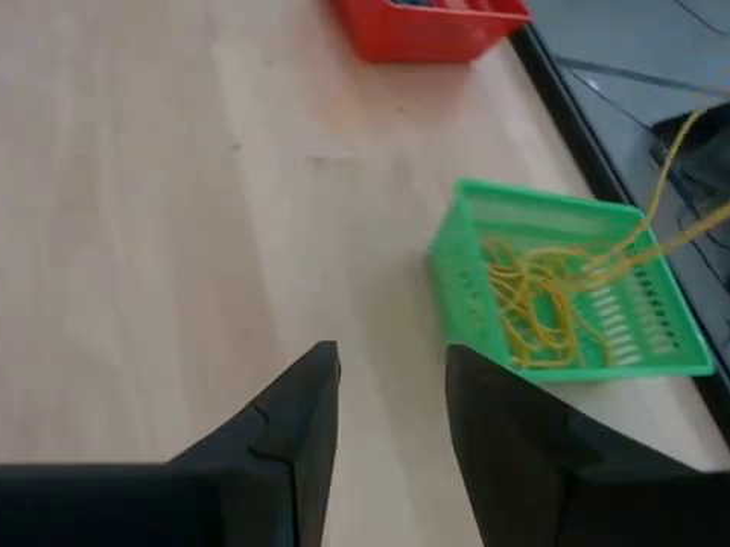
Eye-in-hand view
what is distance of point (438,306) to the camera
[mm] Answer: About 298mm.
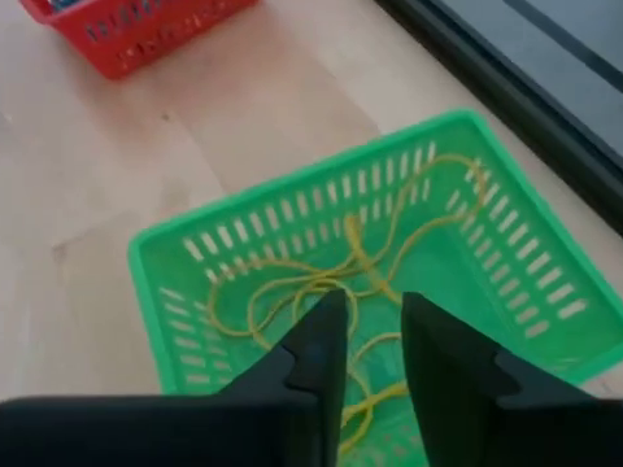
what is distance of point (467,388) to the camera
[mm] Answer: About 65mm.
